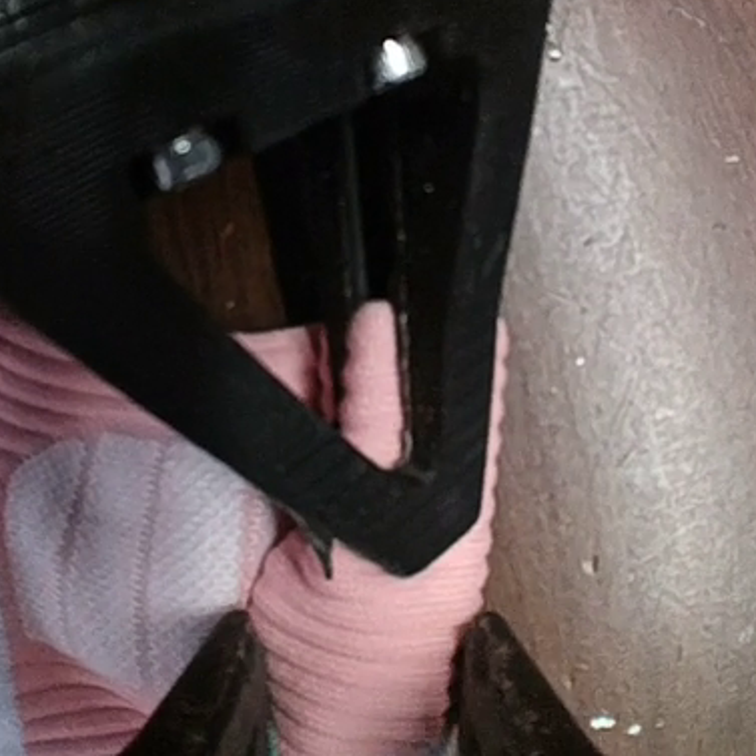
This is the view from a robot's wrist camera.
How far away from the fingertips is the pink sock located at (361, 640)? My estimate: 0.5 inches.
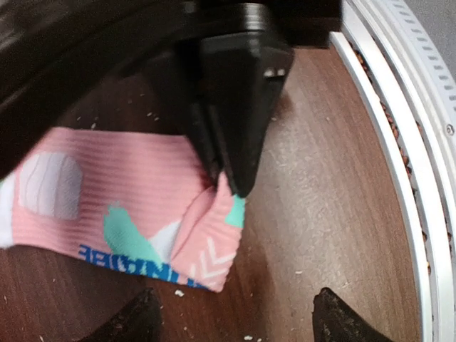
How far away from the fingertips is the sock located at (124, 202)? My estimate: 3.3 inches.
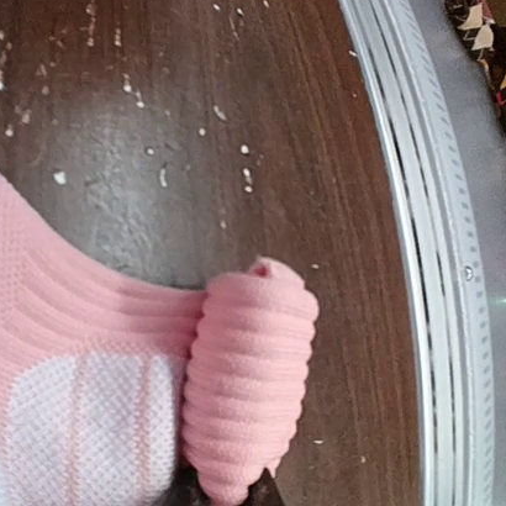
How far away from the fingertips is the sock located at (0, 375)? My estimate: 2.3 inches.
